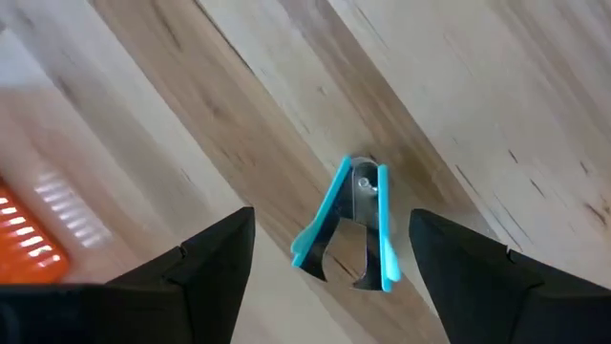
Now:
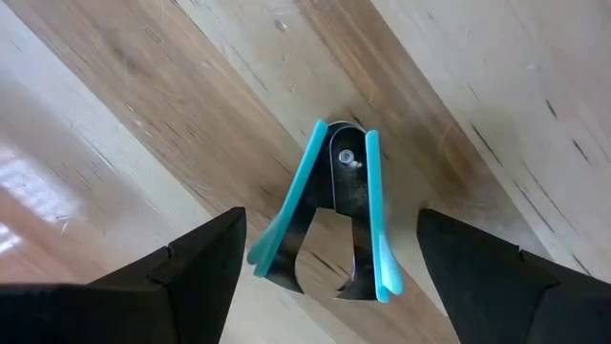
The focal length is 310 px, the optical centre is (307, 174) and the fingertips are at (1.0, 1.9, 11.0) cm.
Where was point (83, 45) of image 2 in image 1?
[186, 97]
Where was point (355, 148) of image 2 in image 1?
[370, 176]
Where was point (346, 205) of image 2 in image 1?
[362, 217]
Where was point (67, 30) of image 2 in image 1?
[177, 87]
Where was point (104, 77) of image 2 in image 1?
[197, 119]
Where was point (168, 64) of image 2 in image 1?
[242, 112]
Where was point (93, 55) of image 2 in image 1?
[191, 104]
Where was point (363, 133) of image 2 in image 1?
[376, 166]
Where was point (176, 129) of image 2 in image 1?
[242, 158]
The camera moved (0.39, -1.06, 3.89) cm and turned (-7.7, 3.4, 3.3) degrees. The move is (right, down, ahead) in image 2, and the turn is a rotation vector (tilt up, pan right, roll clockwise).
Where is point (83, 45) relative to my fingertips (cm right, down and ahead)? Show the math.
In image 1: (186, 97)
Lens distortion: small
Corrected for the turn = (186, 97) rotated by (7.7, -3.4, -3.3) degrees = (153, 57)
Disparity in x = 153 - 83 = 70 px
Pixels from centre = 153 - 307 = -154 px
Depth = (focal length * move right - pixels from centre * move ahead) / disparity = (310 * 0.39 - (-154) * 3.89) / 70 = (120.9 - (-599.06)) / 70 = 719.96 / 70 = 10.3 cm
Right of the camera: about -7.6 cm
Down from the camera: about -4.4 cm
Offset = (right, down, depth) - fingertips = (-7.6, -4.4, 10.3) - (1.0, 1.9, 11.0) = (-8.6, -6.3, -0.7) cm
Would the fingertips close on that exact spot? no
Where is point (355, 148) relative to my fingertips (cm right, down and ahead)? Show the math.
In image 1: (370, 176)
Lens distortion: small
Corrected for the turn = (370, 176) rotated by (7.7, -3.4, -3.3) degrees = (350, 131)
Disparity in y = 131 - 148 = -17 px
Pixels from centre = 131 - 174 = -43 px
Depth = (focal length * move down - pixels from centre * move ahead) / disparity = (310 * (-1.06) - (-43) * 3.89) / (-17) = (-328.6 - (-167.27)) / (-17) = -161.33 / (-17) = 9.5 cm
Right of the camera = (x - centre x) * depth / focal length = (355 - 307) * 9.5 / 310 = 1.5 cm
Down from the camera = (y - centre y) * depth / focal length = (148 - 174) * 9.5 / 310 = -0.8 cm
Offset = (right, down, depth) - fingertips = (1.5, -0.8, 9.5) - (1.0, 1.9, 11.0) = (0.5, -2.7, -1.5) cm
Would the fingertips close on that exact spot? no
